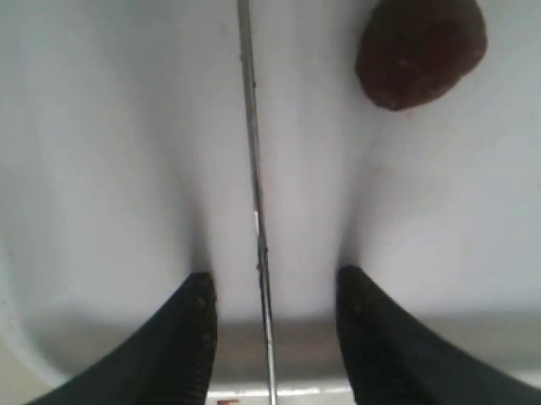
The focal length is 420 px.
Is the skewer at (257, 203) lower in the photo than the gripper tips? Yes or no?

no

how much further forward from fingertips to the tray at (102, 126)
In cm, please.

1.2 centimeters

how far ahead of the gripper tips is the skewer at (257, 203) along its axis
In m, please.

0.008 meters

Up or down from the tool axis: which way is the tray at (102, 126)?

up

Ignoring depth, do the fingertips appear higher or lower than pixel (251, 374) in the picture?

higher

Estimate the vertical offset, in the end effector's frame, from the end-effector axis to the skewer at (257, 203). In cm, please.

2.7 centimeters up

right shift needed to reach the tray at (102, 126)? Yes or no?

no

